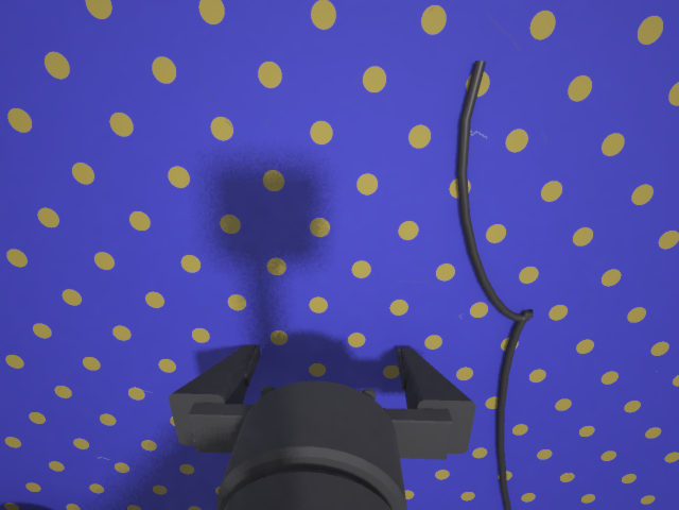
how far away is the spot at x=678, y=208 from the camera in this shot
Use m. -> About 0.142 meters.
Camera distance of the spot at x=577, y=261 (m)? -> About 0.151 meters.
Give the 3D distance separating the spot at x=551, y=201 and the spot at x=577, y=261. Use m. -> About 0.033 meters.
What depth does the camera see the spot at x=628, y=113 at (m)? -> About 0.128 meters.
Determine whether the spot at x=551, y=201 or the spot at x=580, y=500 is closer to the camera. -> The spot at x=551, y=201.
